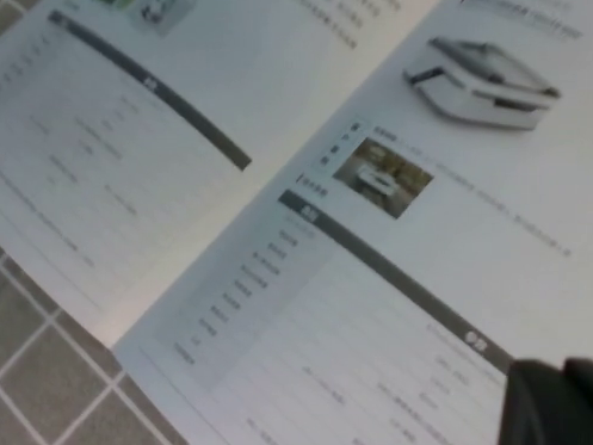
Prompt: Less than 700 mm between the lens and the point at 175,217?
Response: yes

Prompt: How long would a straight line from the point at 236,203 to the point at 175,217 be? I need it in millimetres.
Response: 32 mm

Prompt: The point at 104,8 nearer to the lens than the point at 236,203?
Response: no

